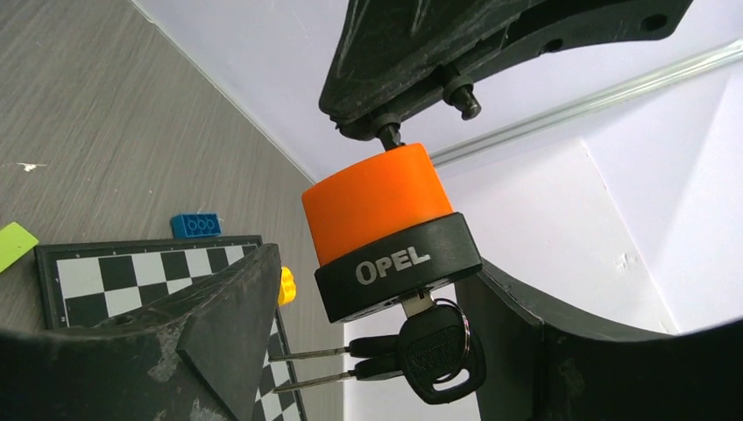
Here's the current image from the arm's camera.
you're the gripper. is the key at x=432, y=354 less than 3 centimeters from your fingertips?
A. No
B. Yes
A
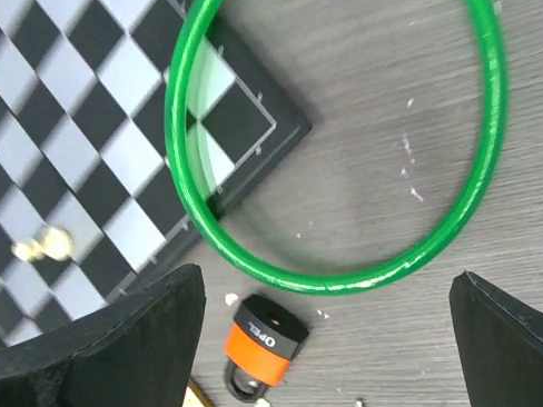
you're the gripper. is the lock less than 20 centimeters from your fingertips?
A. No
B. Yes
B
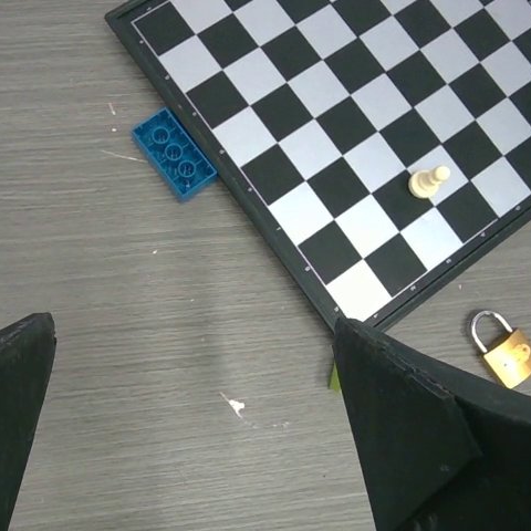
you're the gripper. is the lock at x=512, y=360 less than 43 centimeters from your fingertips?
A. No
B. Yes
B
